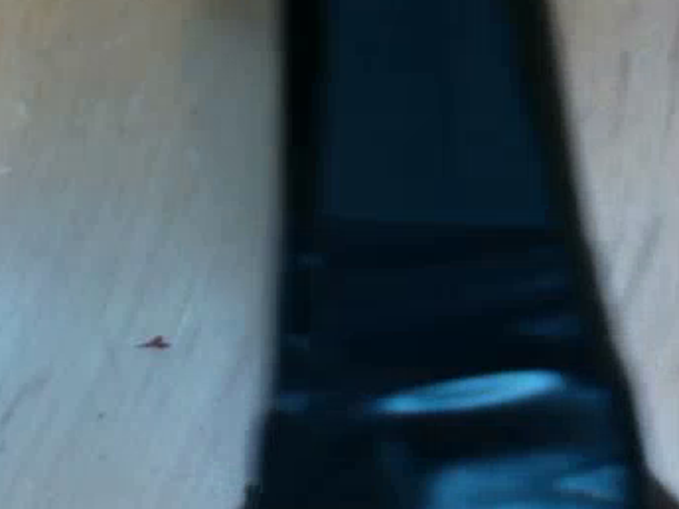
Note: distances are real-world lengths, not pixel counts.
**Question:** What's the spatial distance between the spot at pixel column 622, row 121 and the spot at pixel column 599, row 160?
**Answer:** 0.010 metres

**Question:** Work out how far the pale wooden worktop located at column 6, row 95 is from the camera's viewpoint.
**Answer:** 0.240 metres

